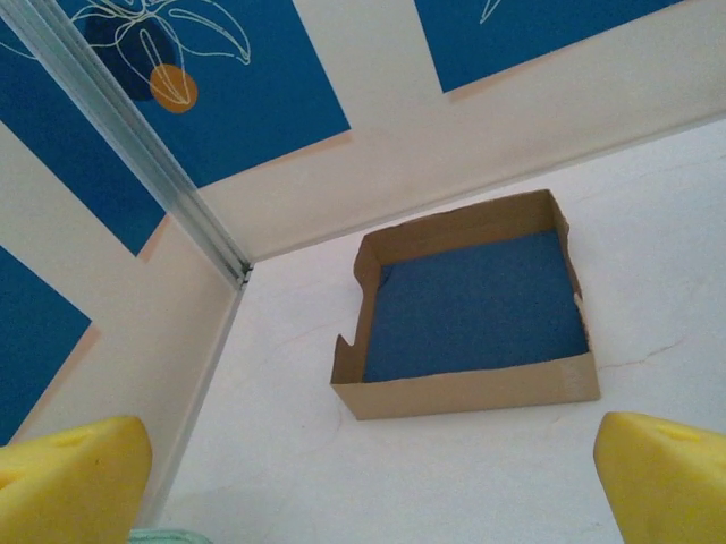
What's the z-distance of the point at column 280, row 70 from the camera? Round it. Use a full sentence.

The z-distance from the camera to the point at column 280, row 70 is 54 cm.

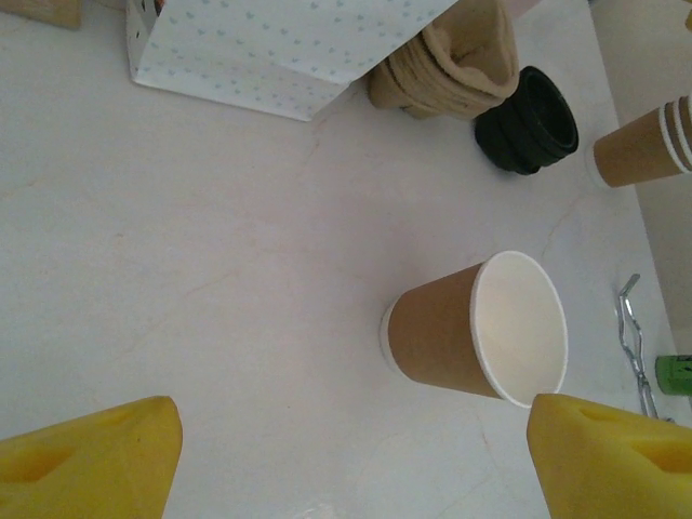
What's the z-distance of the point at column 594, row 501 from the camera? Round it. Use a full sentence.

The z-distance from the camera to the point at column 594, row 501 is 7 cm.

